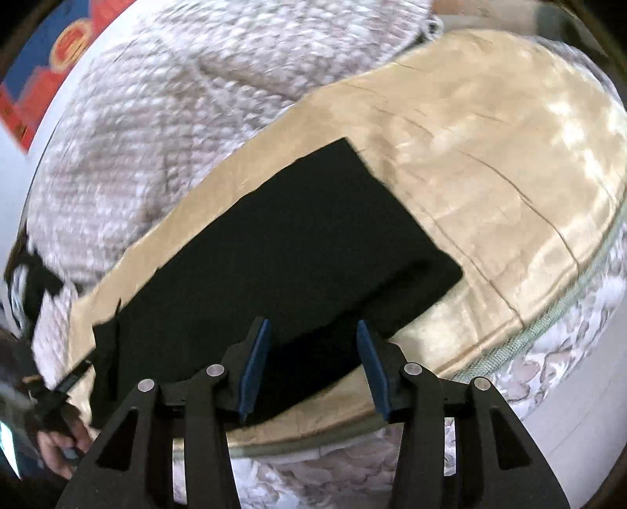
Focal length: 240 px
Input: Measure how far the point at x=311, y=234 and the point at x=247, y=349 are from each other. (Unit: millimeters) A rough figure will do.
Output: About 90 mm
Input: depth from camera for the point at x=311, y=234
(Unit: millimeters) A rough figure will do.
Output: About 157 mm
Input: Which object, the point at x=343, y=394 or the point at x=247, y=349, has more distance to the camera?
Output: The point at x=343, y=394
